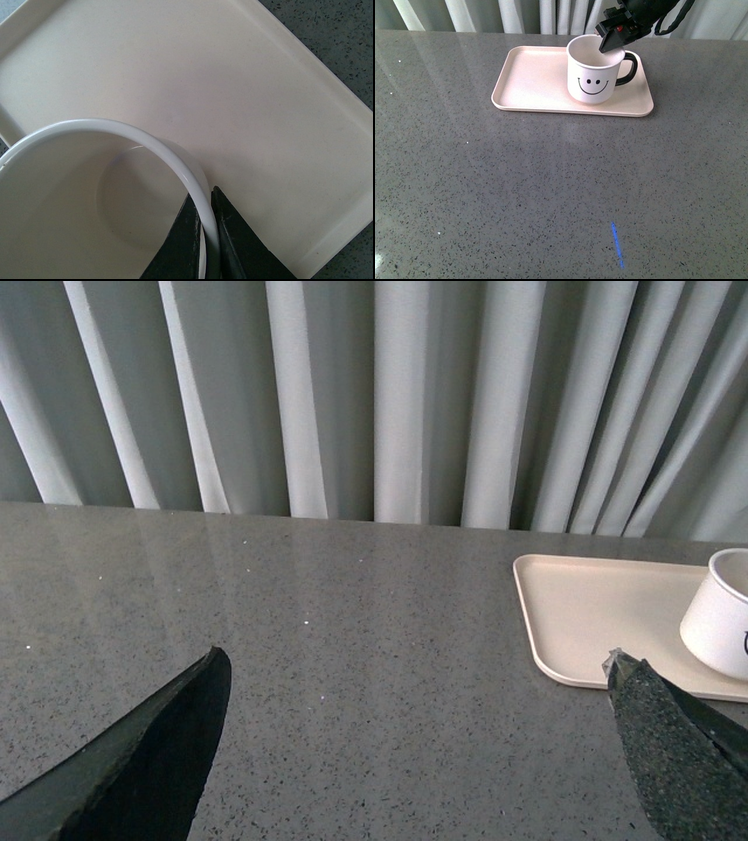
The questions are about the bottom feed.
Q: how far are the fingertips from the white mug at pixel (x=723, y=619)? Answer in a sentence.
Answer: The white mug at pixel (x=723, y=619) is located 396 mm from the end effector's fingertips.
